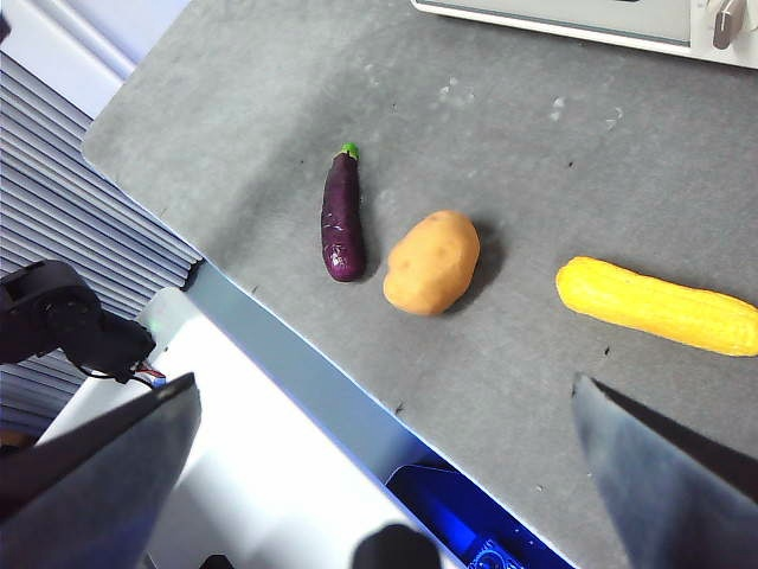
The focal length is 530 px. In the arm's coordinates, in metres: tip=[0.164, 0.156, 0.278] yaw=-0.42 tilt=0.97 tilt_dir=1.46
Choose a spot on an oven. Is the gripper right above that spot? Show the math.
Oven: pixel (591, 18)
Spot straight below the gripper: (550, 518)
Offset right in the picture ≈ 0.097 m
Offset up in the picture ≈ 0.360 m
Picture right, in the arm's axes = (cos(yaw), sin(yaw)) = (cos(-0.42), sin(-0.42)) = (0.913, -0.408)
Picture up, in the arm's axes = (-sin(yaw), cos(yaw)) = (0.408, 0.913)
Move = offset right · picture right + offset up · picture up = 0.097 · (0.913, -0.408) + 0.360 · (0.408, 0.913) = (0.235, 0.289) m
New position = tip + move = (0.164, 0.156) + (0.235, 0.289) = (0.399, 0.445) m
Distance to move = √(0.235² + 0.289²) = 0.372 m
Lined up (within 0.02 m)? 0.372 ≥ 0.02, so no
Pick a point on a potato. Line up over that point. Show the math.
Potato: pixel (434, 261)
Spot straight below the gripper: (550, 518)
Offset right in the picture ≈ -0.051 m
Offset up in the picture ≈ 0.173 m
Picture right, in the arm's axes = (cos(yaw), sin(yaw)) = (cos(-0.42), sin(-0.42)) = (0.913, -0.408)
Picture up, in the arm's axes = (-sin(yaw), cos(yaw)) = (0.408, 0.913)
Move = offset right · picture right + offset up · picture up = -0.051 · (0.913, -0.408) + 0.173 · (0.408, 0.913) = (0.024, 0.179) m
New position = tip + move = (0.164, 0.156) + (0.024, 0.179) = (0.188, 0.335) m
Distance to move = √(0.024² + 0.179²) = 0.181 m
Already lined up (within 0.02 m)? 0.181 ≥ 0.02, so no
